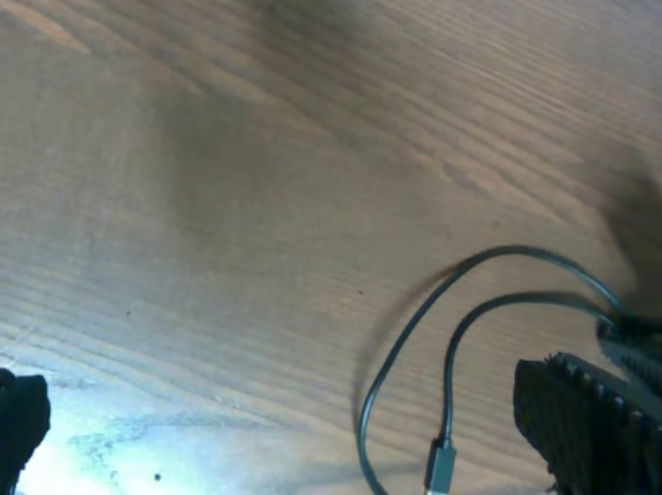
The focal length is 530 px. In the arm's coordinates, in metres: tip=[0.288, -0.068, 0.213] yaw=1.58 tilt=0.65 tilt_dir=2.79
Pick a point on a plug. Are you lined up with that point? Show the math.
Plug: at (444, 453)
Spot straight below the gripper: (176, 314)
Error right in the image ≈ 0.169 m
Error up in the image ≈ -0.089 m
Image right, in the arm's axes = (cos(yaw), sin(yaw)) = (cos(1.58), sin(1.58)) = (-0.009, 1.000)
Image up, in the arm's axes = (-sin(yaw), cos(yaw)) = (-1.000, -0.009)
Move = error right × image right + error up × image up = 0.169 × (-0.009, 1.000) + (-0.089) × (-1.000, -0.009) = (0.087, 0.170) m
Target = tip + move = (0.288, -0.068) + (0.087, 0.170) = (0.375, 0.102) m
Length of the move = √(0.087² + 0.170²) = 0.191 m
Lined up (within 0.02 m)? 0.191 ≥ 0.02, so no
